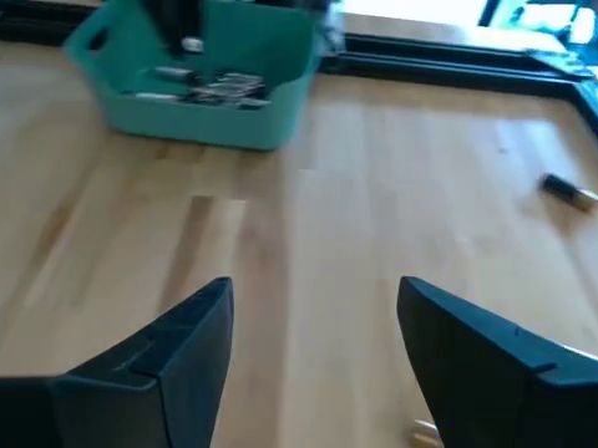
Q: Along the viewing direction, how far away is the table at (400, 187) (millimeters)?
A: Roughly 366 millimeters from the viewpoint.
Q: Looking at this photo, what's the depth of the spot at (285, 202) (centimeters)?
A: 33.9 centimeters, roughly.
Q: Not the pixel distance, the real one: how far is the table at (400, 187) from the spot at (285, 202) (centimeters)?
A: approx 10.6 centimeters
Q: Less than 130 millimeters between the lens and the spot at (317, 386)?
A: Nope.
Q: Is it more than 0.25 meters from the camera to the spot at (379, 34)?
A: Yep.
